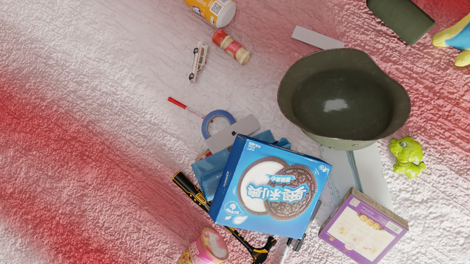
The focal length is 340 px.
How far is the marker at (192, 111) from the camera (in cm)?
91.5
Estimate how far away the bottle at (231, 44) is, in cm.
88.1
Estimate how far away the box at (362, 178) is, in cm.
81.3
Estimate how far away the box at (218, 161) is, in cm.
81.9
